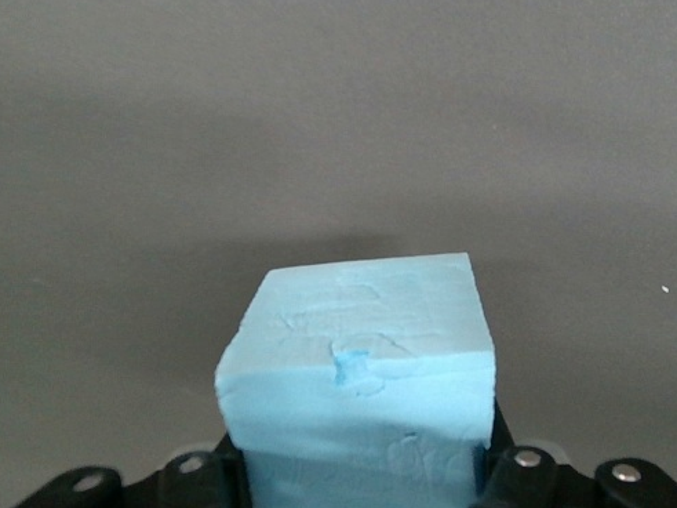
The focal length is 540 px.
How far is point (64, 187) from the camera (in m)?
0.205
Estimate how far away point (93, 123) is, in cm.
19.7
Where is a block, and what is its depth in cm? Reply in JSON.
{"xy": [356, 372], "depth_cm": 11.1}
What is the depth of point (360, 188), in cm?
20.4
